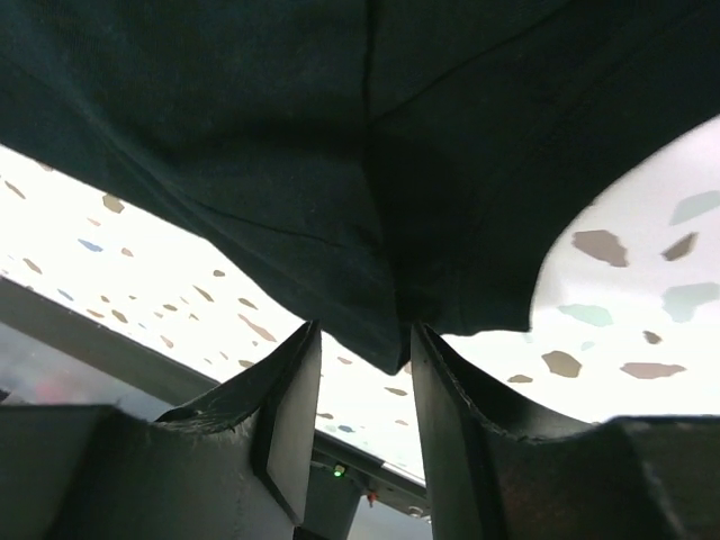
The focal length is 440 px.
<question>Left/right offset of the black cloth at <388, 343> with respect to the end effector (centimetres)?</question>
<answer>right: 1</answer>
